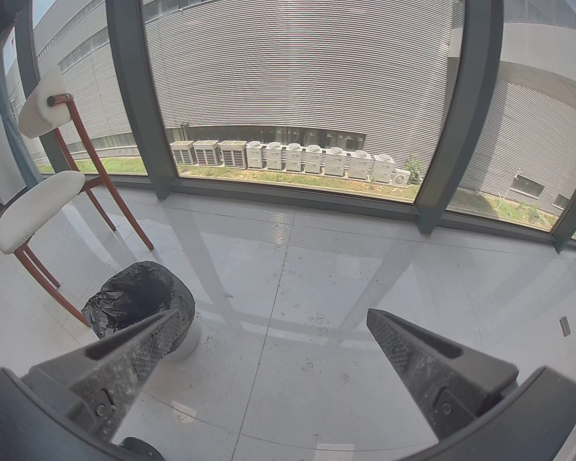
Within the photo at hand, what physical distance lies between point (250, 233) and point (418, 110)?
900 millimetres

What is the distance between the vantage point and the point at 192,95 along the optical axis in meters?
0.732

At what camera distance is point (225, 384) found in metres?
0.450

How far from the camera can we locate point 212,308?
608 millimetres

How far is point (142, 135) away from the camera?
0.737 m

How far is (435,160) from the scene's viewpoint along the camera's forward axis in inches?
28.06

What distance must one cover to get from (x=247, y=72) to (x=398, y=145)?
2.379 feet

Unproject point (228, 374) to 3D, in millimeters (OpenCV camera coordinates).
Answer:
(-163, 410, 470)

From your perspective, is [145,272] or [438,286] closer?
[145,272]

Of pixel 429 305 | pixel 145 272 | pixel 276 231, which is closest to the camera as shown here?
pixel 145 272

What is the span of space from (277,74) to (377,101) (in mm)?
418

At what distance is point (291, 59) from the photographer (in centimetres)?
59.9

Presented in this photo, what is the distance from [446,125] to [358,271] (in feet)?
2.310

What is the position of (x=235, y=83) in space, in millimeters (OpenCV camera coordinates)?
(-221, -627, 686)

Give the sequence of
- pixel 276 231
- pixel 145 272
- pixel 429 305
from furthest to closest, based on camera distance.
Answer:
pixel 276 231, pixel 429 305, pixel 145 272

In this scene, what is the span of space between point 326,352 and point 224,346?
0.304 m

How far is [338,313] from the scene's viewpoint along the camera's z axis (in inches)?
24.26

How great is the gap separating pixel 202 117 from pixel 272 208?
0.574 m

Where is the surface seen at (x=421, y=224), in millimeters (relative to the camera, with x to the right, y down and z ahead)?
(639, -22, 837)

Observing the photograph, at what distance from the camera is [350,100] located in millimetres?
673

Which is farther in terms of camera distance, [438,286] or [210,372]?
[438,286]

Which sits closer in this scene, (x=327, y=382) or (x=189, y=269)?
(x=327, y=382)

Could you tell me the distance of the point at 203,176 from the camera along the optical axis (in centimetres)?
104.8
